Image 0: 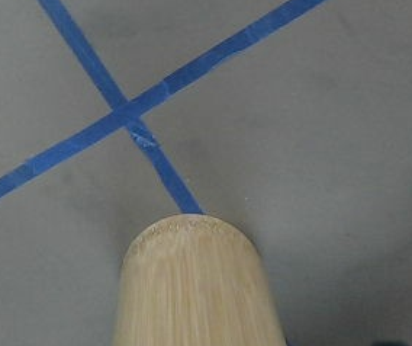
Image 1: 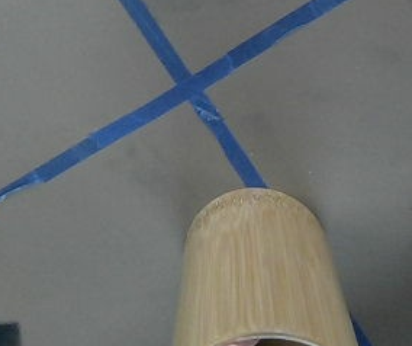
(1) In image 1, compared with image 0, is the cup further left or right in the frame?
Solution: Right.
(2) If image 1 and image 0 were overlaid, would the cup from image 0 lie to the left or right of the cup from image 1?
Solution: Left.
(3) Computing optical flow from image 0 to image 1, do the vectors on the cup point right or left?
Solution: Right.
